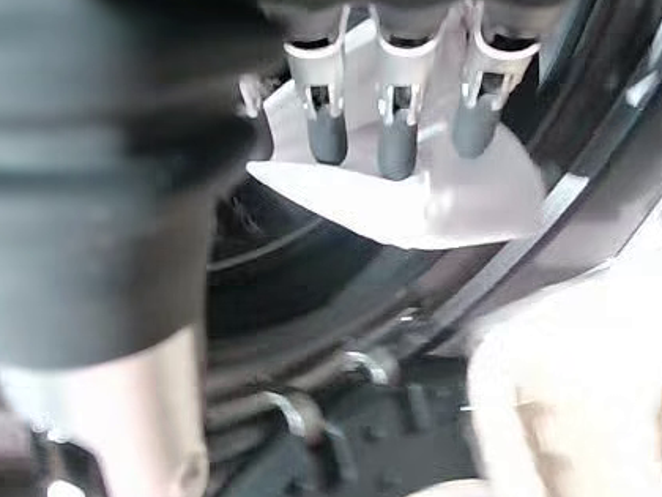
Along the camera's viewing axis, pixel <103, 281> is 6.0cm out.
The camera depth at pixel <82, 273> is 5.9cm.
The 3D distance between pixel <401, 456> and pixel <103, 281> comes to 27.9cm.
Looking through the camera, pixel <243, 24> is about 5.9cm away.
